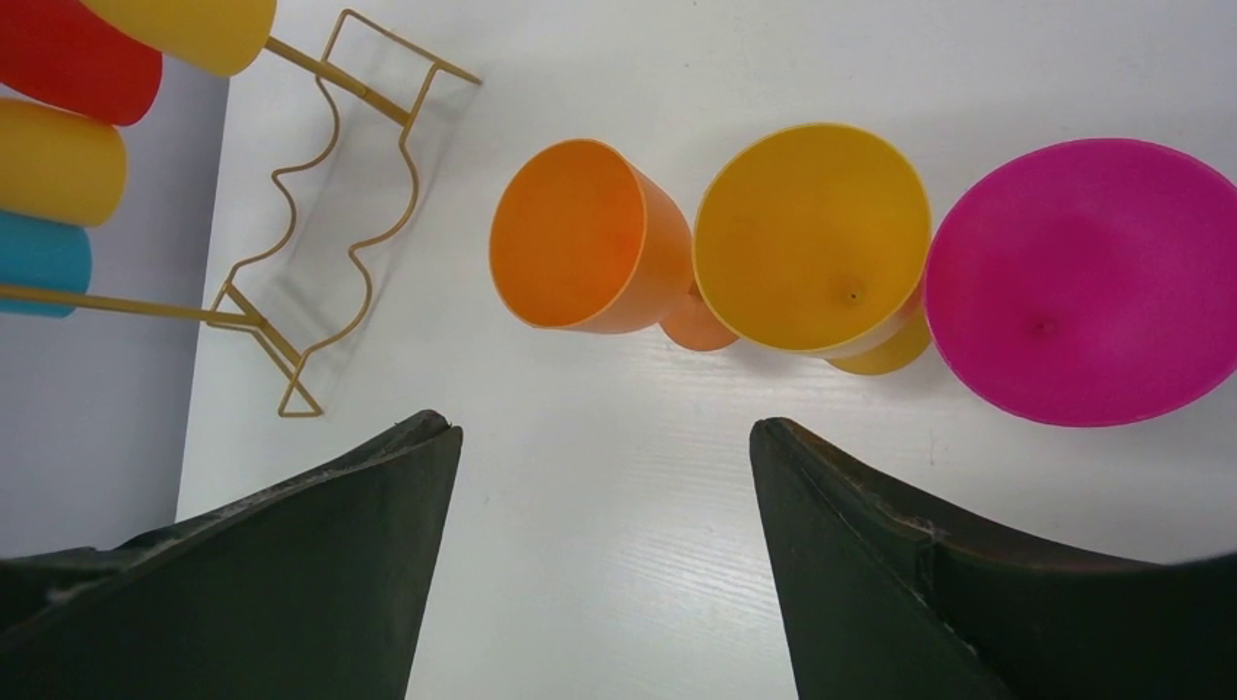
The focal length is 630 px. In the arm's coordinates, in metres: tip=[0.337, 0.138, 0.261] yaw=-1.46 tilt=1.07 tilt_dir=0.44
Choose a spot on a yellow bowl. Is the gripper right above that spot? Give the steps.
Yellow bowl: at (813, 225)
Going straight down, the gripper lands at: (830, 420)
Error right in the image ≈ 0.017 m, after correcting for the viewing angle (in raw pixels, the point is left of the landing spot)
Error up in the image ≈ 0.086 m
Image right, in the arm's axes = (cos(yaw), sin(yaw)) = (cos(-1.46), sin(-1.46)) = (0.111, -0.994)
Image up, in the arm's axes = (-sin(yaw), cos(yaw)) = (0.994, 0.111)
Move = error right × image right + error up × image up = 0.017 × (0.111, -0.994) + 0.086 × (0.994, 0.111) = (0.087, -0.007) m
Target = tip + move = (0.337, 0.138) + (0.087, -0.007) = (0.424, 0.131) m
Length of the move = √(0.087² + (-0.007)²) = 0.087 m
Lined up (within 0.02 m)? 0.087 ≥ 0.02, so no
